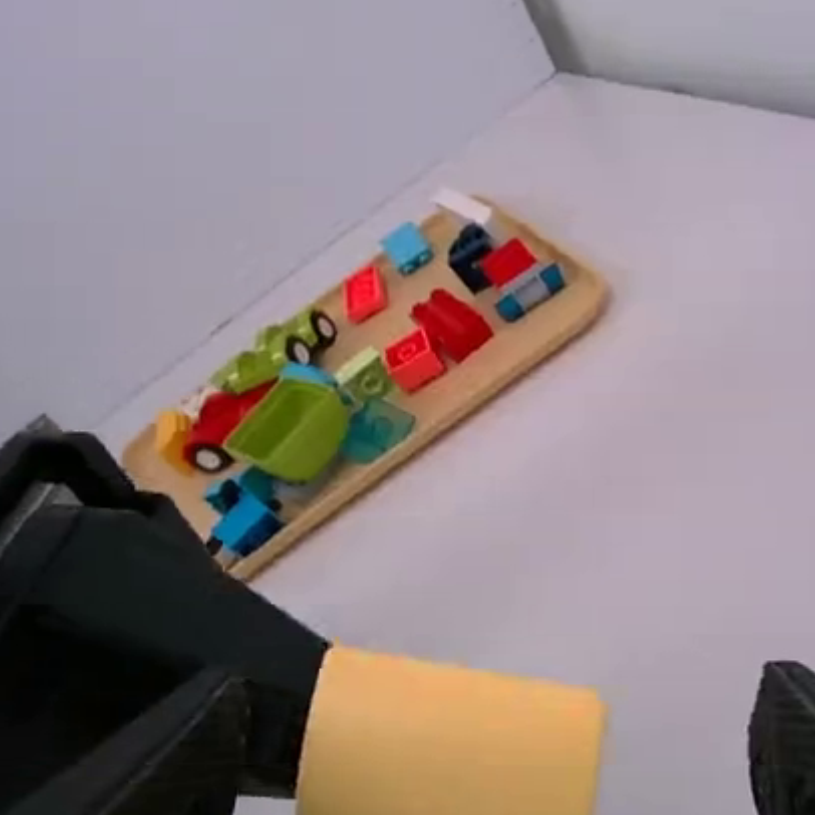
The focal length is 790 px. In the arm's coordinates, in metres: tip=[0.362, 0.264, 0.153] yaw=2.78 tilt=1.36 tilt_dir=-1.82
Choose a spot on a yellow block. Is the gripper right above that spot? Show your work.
Yellow block: at (446, 775)
Spot straight below the gripper: (504, 709)
Error right in the image ≈ 0.000 m
Error up in the image ≈ -0.013 m
Image right, in the arm's axes = (cos(yaw), sin(yaw)) = (cos(2.78), sin(2.78)) = (-0.935, 0.354)
Image up, in the arm's axes = (-sin(yaw), cos(yaw)) = (-0.354, -0.935)
Move = error right × image right + error up × image up = 0.000 × (-0.935, 0.354) + (-0.013) × (-0.354, -0.935) = (0.005, 0.012) m
Goal = tip + move = (0.362, 0.264) + (0.005, 0.012) = (0.367, 0.276) m
Distance to move = √(0.005² + 0.012²) = 0.013 m
Lined up (within 0.02 m)? 0.013 < 0.02, so yes
